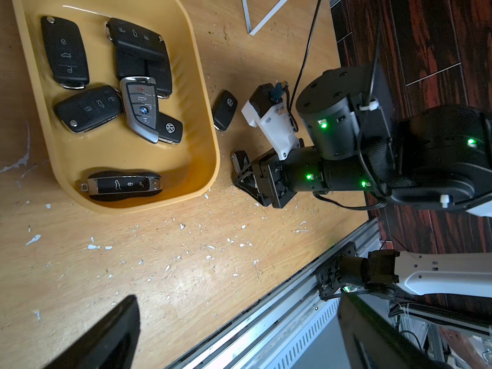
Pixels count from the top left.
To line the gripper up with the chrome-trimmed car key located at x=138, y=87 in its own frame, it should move 4.7 inches to the left and 3.0 inches up.
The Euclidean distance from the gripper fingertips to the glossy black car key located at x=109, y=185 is 8.0 inches.
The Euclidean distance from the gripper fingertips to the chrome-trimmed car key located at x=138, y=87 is 10.0 inches.
